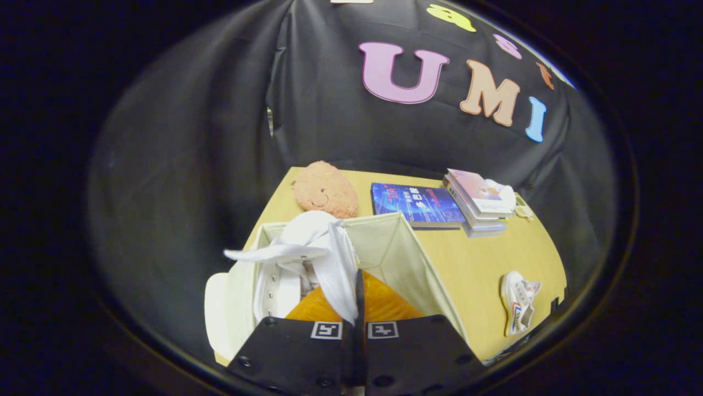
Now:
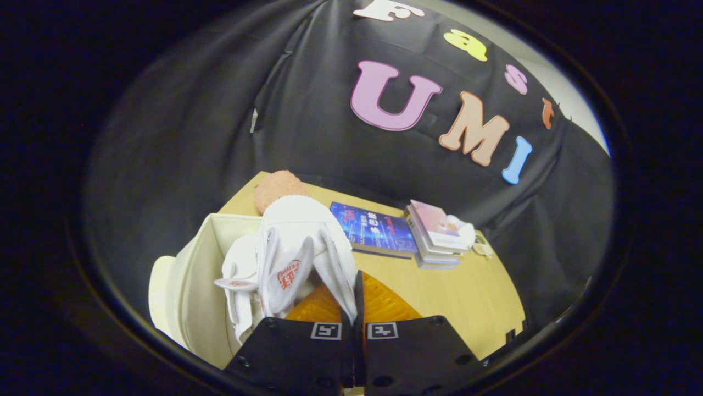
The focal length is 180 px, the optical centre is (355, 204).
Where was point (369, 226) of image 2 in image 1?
[414, 202]
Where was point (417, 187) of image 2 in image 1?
[450, 155]
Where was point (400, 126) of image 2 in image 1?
[420, 98]
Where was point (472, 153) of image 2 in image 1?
[494, 115]
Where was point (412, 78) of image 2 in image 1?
[417, 52]
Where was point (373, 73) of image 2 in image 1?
[377, 53]
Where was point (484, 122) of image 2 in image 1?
[497, 86]
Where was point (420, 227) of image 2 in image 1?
[463, 195]
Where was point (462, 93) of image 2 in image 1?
[468, 61]
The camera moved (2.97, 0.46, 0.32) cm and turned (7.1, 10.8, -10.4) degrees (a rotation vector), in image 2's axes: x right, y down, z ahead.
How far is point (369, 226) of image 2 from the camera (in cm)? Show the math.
In image 1: (414, 202)
Lens distortion: small
Corrected for the turn = (414, 202) rotated by (-7.1, -10.8, 10.4) degrees = (376, 231)
Disparity in x = 376 - 369 = 7 px, too small to triangulate
Depth: about 50.6 cm
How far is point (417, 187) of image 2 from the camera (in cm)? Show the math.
In image 1: (450, 155)
Lens distortion: too large to triangulate
Depth: about 80.2 cm
